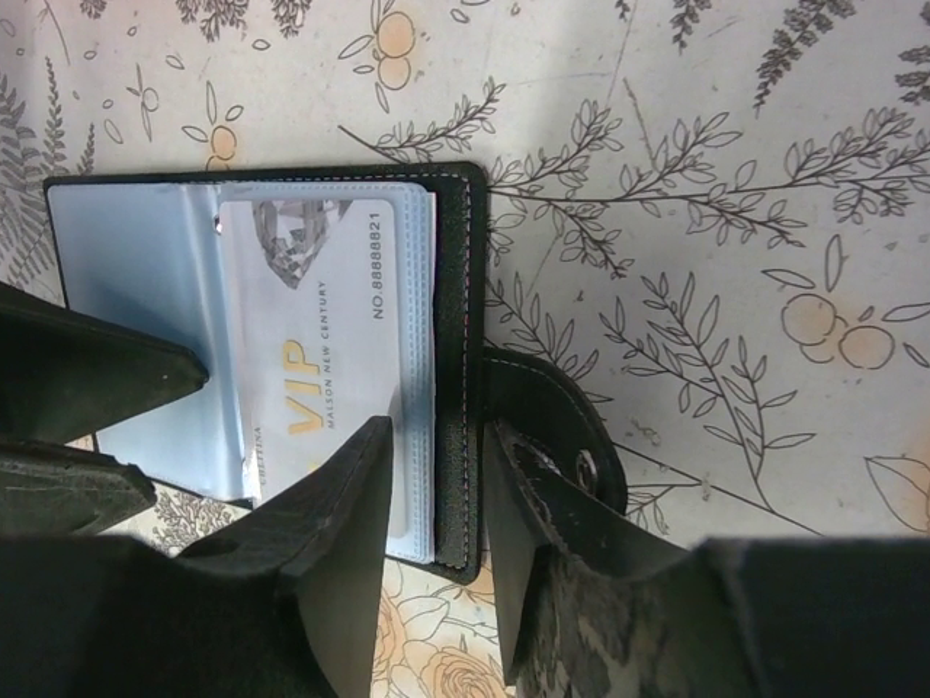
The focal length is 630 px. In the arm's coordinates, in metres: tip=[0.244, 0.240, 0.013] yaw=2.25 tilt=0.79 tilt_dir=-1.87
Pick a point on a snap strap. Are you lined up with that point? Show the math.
Snap strap: at (547, 422)
Going straight down, the gripper lands at: (439, 431)
Offset right in the image ≈ 0.026 m
Offset up in the image ≈ 0.005 m
Image right, in the arm's axes = (cos(yaw), sin(yaw)) = (cos(2.25), sin(2.25)) = (-0.628, 0.778)
Image up, in the arm's axes = (-sin(yaw), cos(yaw)) = (-0.778, -0.628)
Move = offset right × image right + offset up × image up = 0.026 × (-0.628, 0.778) + 0.005 × (-0.778, -0.628) = (-0.020, 0.017) m
New position = tip + move = (0.244, 0.240) + (-0.020, 0.017) = (0.224, 0.257) m
Length of the move = √((-0.020)² + 0.017²) = 0.026 m
Lined up (within 0.02 m)? 0.026 ≥ 0.02, so no
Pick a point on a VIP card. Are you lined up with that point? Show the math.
VIP card: at (318, 306)
Going straight down, the gripper lands at: (439, 431)
Offset right in the image ≈ -0.034 m
Offset up in the image ≈ 0.028 m
Image right, in the arm's axes = (cos(yaw), sin(yaw)) = (cos(2.25), sin(2.25)) = (-0.628, 0.778)
Image up, in the arm's axes = (-sin(yaw), cos(yaw)) = (-0.778, -0.628)
Move = offset right × image right + offset up × image up = -0.034 × (-0.628, 0.778) + 0.028 × (-0.778, -0.628) = (0.000, -0.044) m
New position = tip + move = (0.244, 0.240) + (0.000, -0.044) = (0.244, 0.196) m
Length of the move = √(0.000² + (-0.044)²) = 0.044 m
Lined up (within 0.02 m)? 0.044 ≥ 0.02, so no
